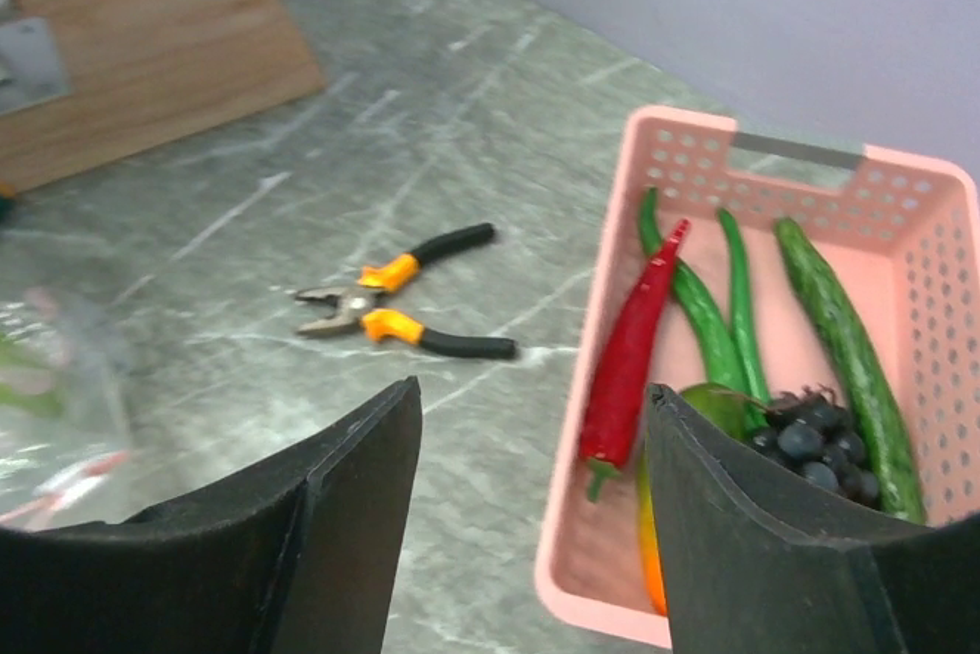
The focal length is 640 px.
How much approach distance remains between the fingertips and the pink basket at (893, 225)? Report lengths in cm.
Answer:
23.8 cm
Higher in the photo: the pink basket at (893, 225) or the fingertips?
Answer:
The pink basket at (893, 225)
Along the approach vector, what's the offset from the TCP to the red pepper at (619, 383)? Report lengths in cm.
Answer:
12.2 cm
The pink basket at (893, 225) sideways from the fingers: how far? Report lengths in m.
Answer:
Right: 0.229 m
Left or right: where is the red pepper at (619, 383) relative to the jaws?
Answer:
Right
